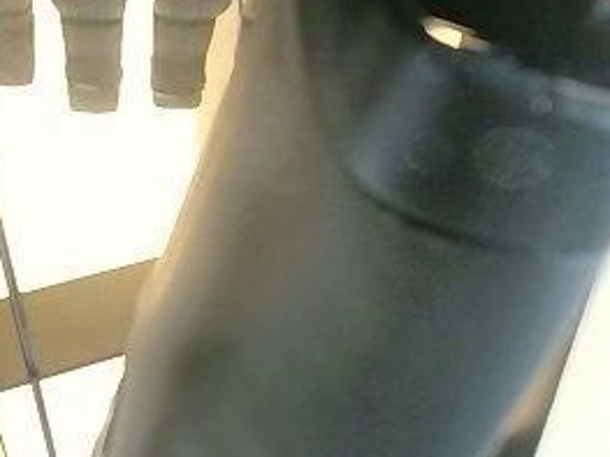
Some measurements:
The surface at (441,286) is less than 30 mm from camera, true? nope
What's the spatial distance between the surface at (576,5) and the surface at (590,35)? Going straight from the surface at (576,5) to the surface at (590,35) covers 3 mm.
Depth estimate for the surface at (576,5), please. The surface at (576,5) has a depth from the camera of 61 mm.
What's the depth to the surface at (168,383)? The distance between the lens and the surface at (168,383) is 74 mm.
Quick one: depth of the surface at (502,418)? In camera coordinates, the surface at (502,418) has a depth of 71 mm.
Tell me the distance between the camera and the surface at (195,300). The camera depth at the surface at (195,300) is 69 mm.
